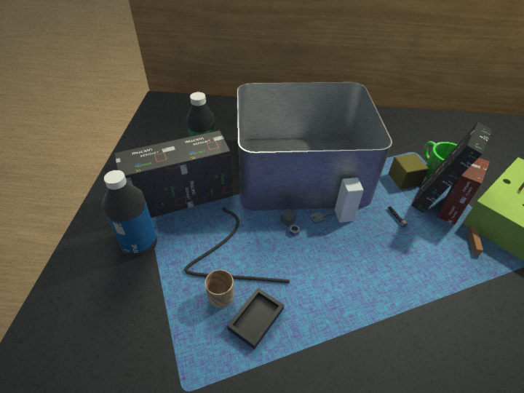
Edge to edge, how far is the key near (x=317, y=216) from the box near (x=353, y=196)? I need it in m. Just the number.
0.005
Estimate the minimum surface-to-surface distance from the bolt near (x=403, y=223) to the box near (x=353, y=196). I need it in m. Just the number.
0.078
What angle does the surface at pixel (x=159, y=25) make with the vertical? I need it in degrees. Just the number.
0
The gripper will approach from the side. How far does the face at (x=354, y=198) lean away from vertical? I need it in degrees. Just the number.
0
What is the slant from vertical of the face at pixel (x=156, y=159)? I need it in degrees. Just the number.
90
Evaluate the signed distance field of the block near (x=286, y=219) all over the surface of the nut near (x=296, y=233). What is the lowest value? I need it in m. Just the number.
0.005
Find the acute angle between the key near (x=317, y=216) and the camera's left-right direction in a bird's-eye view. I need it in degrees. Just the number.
21
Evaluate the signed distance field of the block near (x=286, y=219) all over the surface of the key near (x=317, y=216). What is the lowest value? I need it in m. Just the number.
0.033
